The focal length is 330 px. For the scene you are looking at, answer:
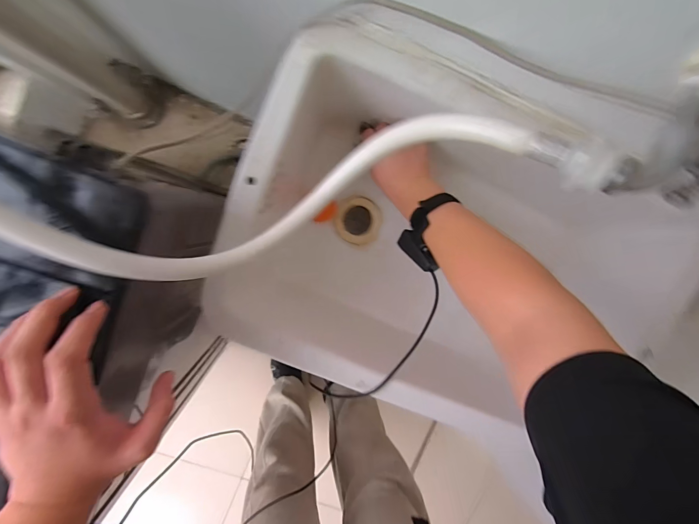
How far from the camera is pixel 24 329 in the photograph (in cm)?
24.0

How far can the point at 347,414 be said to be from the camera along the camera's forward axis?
3.480ft

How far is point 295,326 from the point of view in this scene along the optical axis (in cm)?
57.6

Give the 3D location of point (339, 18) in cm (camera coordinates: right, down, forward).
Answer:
(-1.1, -26.8, 36.5)

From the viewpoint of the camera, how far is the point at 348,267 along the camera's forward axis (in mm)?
602

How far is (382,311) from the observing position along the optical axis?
1.981ft

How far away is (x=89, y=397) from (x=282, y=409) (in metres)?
0.888

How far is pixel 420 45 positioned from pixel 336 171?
0.610 feet

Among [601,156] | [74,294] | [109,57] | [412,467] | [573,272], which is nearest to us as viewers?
[601,156]

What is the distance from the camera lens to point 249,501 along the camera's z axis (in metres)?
0.713

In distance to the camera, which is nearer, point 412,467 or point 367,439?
point 367,439

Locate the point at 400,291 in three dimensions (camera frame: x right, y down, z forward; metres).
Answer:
(0.091, 0.053, 0.598)

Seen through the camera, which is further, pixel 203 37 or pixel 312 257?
pixel 203 37

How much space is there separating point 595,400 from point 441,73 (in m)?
0.351

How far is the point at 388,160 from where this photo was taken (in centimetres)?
46.7

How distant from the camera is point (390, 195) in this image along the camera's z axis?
1.608 ft

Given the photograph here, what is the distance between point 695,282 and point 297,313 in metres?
0.571

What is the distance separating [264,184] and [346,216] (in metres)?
0.212

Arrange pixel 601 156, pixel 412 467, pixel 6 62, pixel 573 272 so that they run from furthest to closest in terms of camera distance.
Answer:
pixel 412 467, pixel 6 62, pixel 573 272, pixel 601 156

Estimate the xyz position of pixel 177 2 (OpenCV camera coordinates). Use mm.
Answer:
(-479, -723, 929)

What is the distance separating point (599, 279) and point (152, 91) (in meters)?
1.324

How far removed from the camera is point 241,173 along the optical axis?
398 mm
